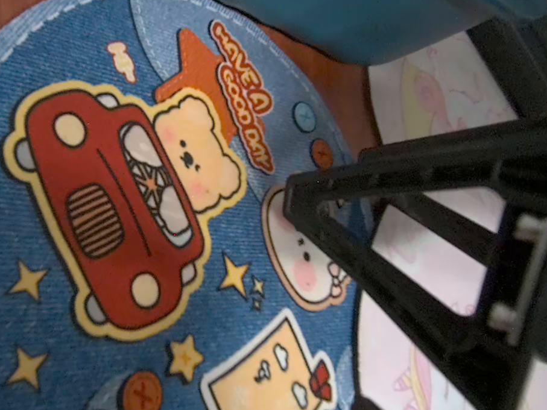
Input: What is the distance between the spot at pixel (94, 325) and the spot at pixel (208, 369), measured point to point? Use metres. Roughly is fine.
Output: Estimated: 0.04 metres.
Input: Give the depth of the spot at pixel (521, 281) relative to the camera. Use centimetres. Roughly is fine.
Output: 13 centimetres.
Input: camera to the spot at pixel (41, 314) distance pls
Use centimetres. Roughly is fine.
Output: About 10 centimetres from the camera.
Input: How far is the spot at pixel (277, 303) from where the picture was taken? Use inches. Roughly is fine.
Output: Roughly 6 inches.
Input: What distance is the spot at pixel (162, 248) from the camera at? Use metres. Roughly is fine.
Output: It's roughly 0.13 metres from the lens.
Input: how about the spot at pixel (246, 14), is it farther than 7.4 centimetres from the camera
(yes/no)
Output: Yes.
